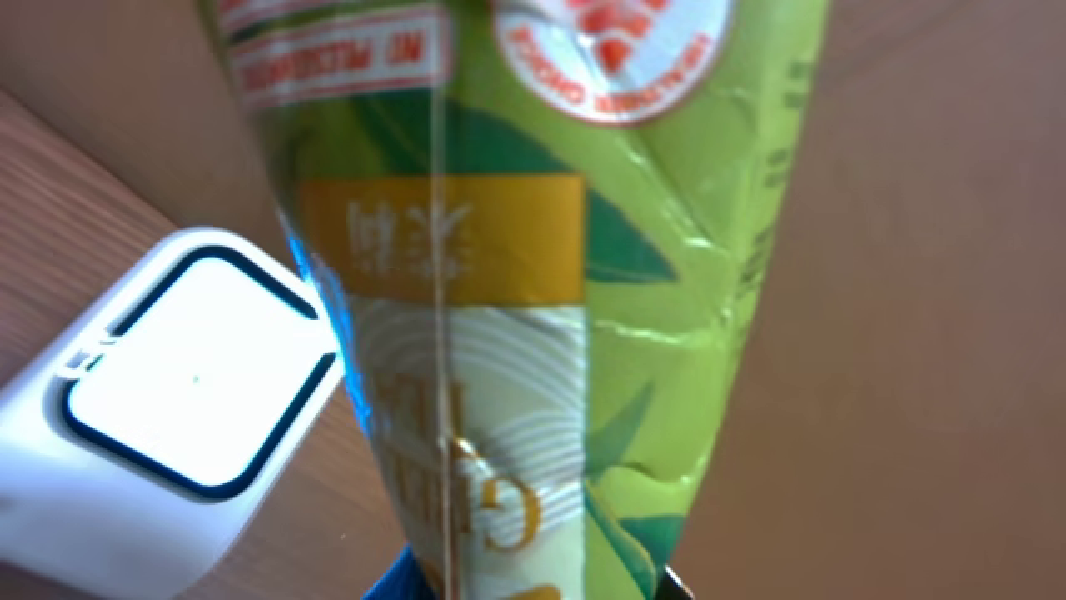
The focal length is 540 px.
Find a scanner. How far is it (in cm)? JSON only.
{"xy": [184, 375], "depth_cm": 19.9}
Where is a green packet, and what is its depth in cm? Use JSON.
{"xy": [498, 334], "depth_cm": 6.1}
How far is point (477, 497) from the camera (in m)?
0.06
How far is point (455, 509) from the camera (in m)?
0.06
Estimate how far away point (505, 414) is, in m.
0.06
